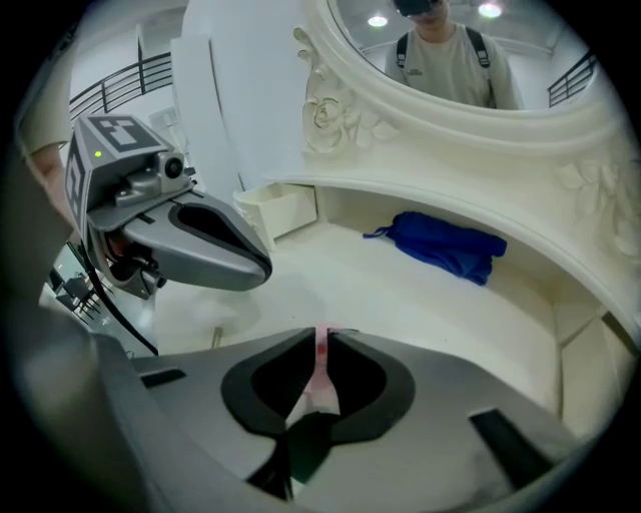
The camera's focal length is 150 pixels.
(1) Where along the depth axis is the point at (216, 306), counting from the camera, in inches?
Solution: 6.2in
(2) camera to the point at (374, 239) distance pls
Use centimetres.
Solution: 21.9cm
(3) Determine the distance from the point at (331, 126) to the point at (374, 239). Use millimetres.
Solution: 230mm
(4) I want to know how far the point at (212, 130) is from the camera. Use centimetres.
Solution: 69.0cm
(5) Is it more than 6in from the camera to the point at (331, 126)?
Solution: yes
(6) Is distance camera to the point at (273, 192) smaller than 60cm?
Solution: yes
